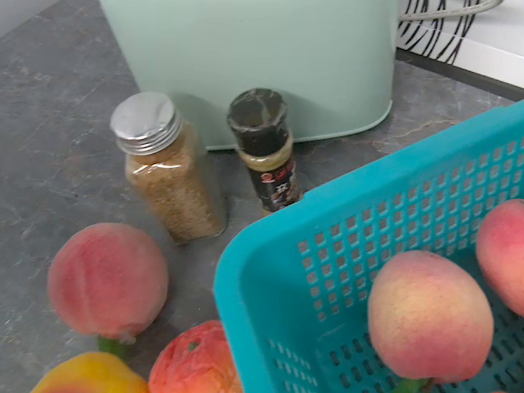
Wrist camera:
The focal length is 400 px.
When the ribbed metal lid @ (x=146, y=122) is spotted before the toaster during a straight side-to-side glance across the photo, toward which side, left or right, is the glance moving?
[1] left
[2] right
2

Horizontally in the camera view, the space between the toaster and the ribbed metal lid lies on which side of the toaster, right or left?
[1] left
[2] right
1

Which way should the gripper drift, left or right, to bump into the spice jar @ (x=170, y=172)?
[1] left
[2] right
1

